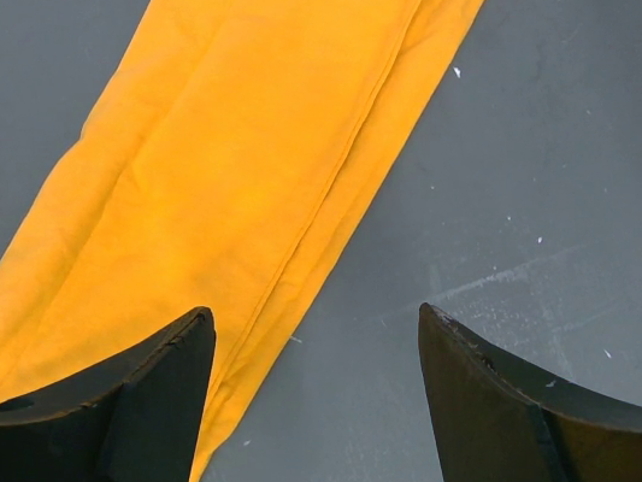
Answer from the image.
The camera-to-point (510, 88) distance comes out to two hundred seventy-five millimetres.
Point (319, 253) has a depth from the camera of two hundred fifty-three millimetres.
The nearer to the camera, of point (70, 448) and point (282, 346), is point (70, 448).
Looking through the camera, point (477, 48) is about two hundred seventy-seven millimetres away.
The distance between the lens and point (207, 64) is two hundred sixty-three millimetres.
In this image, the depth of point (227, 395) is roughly two hundred forty-four millimetres.
